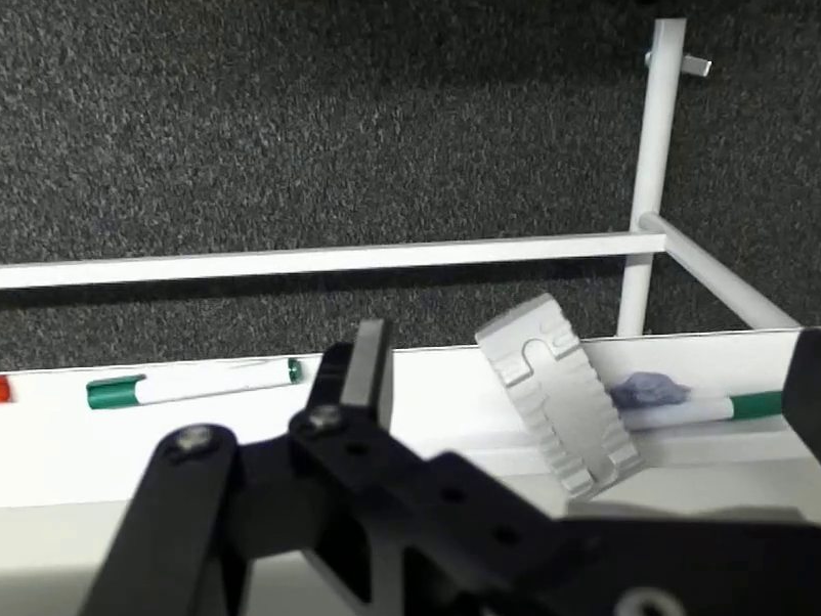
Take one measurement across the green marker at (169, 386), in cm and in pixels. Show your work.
True size ≈ 14.6 cm
Endpoints: (87, 396), (302, 371)
Apparent size = √((302 − 87)² + (396 − 371)²) = 216 px
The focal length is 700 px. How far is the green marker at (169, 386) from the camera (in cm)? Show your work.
Depth = focal length × true size / apparent size = 700 × 14.6 / 216 = 47.3 cm
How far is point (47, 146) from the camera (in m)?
1.051
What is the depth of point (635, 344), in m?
0.505
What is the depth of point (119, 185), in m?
1.082
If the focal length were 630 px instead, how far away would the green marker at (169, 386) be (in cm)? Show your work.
Depth = focal length × true size / apparent size = 630 × 14.6 / 216 = 42.6 cm
